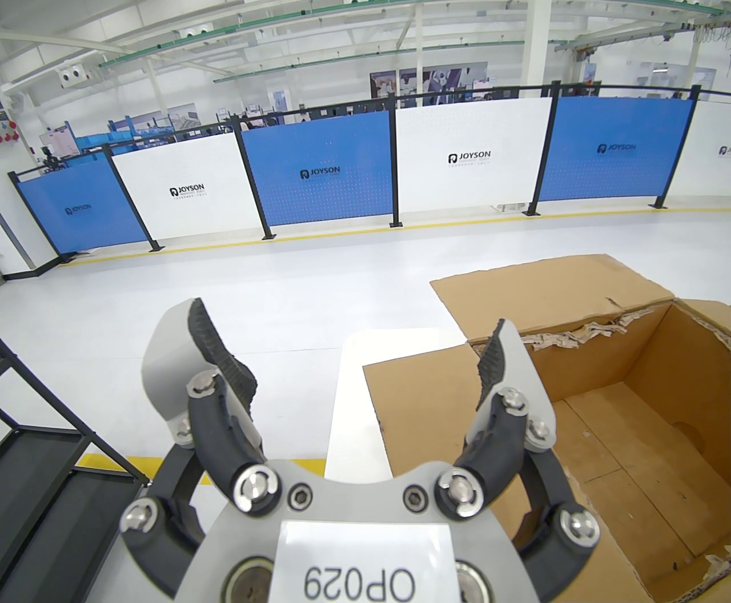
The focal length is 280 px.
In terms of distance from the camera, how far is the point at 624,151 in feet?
7.914

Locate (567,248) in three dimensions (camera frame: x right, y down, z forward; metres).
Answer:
(1.801, -0.519, 2.256)

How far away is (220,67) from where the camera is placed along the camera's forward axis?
7.221 meters

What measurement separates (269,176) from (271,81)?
7.238 m

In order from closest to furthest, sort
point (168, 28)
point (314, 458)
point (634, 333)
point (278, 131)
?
1. point (634, 333)
2. point (314, 458)
3. point (278, 131)
4. point (168, 28)

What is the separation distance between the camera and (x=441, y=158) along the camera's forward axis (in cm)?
255.7

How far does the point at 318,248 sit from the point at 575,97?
266.2cm

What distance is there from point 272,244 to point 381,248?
3.901ft

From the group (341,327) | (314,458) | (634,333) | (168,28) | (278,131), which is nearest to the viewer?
(634,333)

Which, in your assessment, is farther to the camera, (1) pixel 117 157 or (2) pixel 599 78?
(2) pixel 599 78

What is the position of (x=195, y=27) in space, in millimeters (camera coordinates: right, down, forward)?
(-4072, -7107, 6250)

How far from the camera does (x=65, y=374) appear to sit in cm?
156.6

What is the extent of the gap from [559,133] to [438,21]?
7.725 metres

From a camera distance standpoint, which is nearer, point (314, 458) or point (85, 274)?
point (314, 458)

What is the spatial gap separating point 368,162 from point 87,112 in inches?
407.14

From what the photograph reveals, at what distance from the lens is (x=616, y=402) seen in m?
0.378

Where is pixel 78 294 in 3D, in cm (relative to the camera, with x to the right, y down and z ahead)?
(-259.7, -13.2, 240.1)

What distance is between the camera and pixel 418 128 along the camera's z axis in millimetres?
2420

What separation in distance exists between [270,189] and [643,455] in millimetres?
3102

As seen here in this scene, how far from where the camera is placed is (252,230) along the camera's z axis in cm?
315.3

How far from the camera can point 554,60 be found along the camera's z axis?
7826 mm

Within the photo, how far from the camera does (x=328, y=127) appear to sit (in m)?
2.438

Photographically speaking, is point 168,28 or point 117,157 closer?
point 117,157
